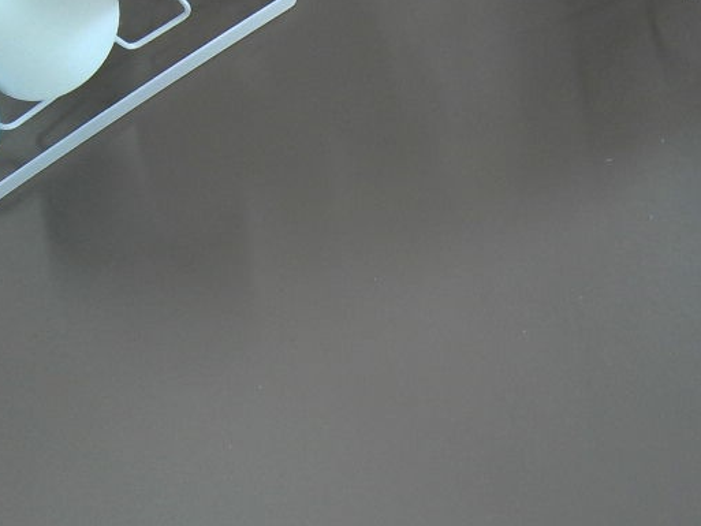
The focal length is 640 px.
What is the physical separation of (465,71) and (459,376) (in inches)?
6.90

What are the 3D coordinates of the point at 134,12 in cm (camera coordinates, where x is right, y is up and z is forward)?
(-12.7, 14.7, 38.2)

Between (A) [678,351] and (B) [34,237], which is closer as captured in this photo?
(A) [678,351]

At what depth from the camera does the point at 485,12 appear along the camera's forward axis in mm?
367

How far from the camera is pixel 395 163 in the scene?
0.368m

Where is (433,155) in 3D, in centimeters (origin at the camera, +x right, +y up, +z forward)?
(4.8, 6.2, 36.7)

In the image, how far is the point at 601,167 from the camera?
1.173 ft

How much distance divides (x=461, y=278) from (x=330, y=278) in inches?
2.98

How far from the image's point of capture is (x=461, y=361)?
36.1cm

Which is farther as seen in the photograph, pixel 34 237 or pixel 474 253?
pixel 34 237

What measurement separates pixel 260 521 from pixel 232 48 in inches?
10.89

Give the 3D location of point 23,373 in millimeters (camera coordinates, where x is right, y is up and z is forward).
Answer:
(-194, -66, 383)

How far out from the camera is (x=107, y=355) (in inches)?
14.92

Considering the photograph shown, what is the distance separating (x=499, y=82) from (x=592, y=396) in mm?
187

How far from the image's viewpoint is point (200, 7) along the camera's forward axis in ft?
1.247

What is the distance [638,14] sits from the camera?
0.359 m

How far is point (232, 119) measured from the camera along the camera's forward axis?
37.8cm

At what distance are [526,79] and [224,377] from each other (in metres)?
0.245

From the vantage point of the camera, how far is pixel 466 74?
0.366 meters

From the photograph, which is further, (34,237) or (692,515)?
(34,237)

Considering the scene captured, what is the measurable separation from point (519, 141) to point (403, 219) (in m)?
0.080
